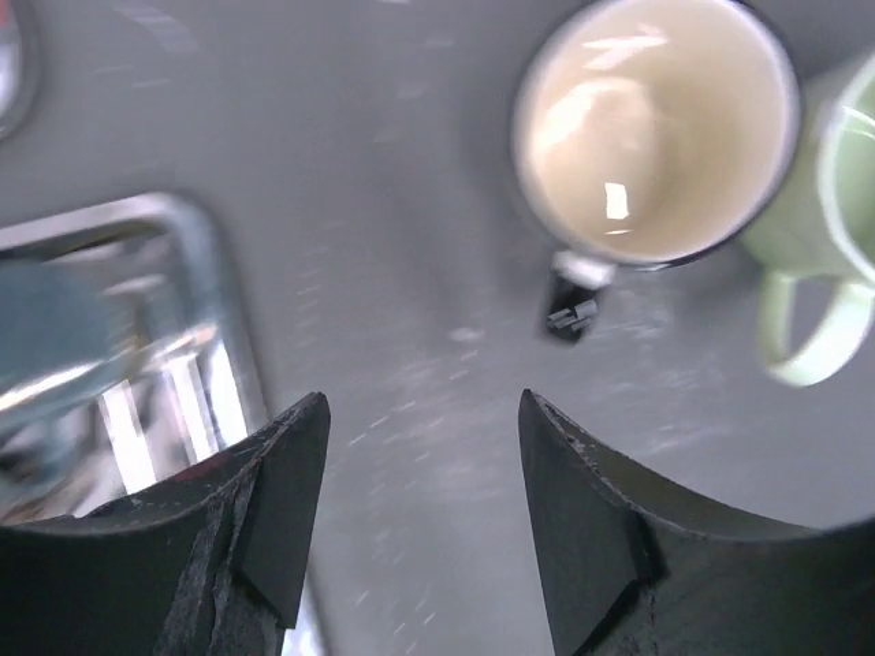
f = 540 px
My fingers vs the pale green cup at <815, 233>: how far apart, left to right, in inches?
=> right by 5.1
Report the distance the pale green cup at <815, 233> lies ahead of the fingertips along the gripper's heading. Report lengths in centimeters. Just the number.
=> 5.7
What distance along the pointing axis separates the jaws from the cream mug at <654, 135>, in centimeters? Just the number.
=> 14.8
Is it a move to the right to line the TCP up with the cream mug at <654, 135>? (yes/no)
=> yes
